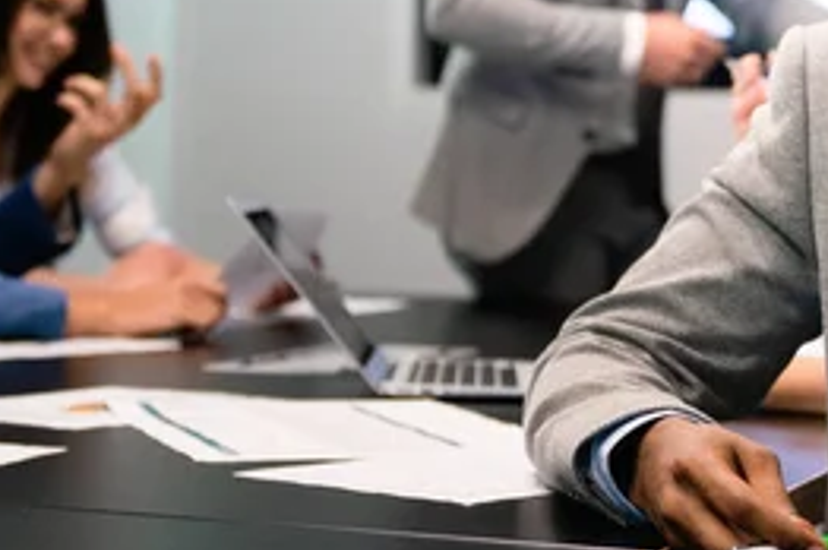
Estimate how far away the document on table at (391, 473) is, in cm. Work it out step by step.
Endpoints: (241, 476), (520, 446)
Physical size ≈ 22.5 cm
Apparent size = √((520 - 241)² + (476 - 446)²) = 281 px
Focal length ≈ 2140 px
Distance = focal length × physical size / apparent size = 2140 × 22.5 / 281 = 171.4 cm
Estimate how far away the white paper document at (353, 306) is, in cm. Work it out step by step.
Endpoints: (280, 308), (407, 304)
Physical size ≈ 21.5 cm
Apparent size = √((407 - 280)² + (308 - 304)²) = 127 px
Distance = focal length × physical size / apparent size = 2140 × 21.5 / 127 = 362.3 cm
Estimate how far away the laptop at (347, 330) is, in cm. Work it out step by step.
Endpoints: (234, 208), (529, 382)
Physical size ≈ 39.0 cm
Apparent size = √((529 - 234)² + (382 - 208)²) = 342 px
Distance = focal length × physical size / apparent size = 2140 × 39.0 / 342 = 244.0 cm
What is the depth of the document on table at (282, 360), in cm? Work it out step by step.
Endpoints: (206, 363), (356, 363)
Physical size ≈ 18.7 cm
Apparent size = 356 - 206 = 150 px
Distance = focal length × physical size / apparent size = 2140 × 18.7 / 150 = 266.8 cm
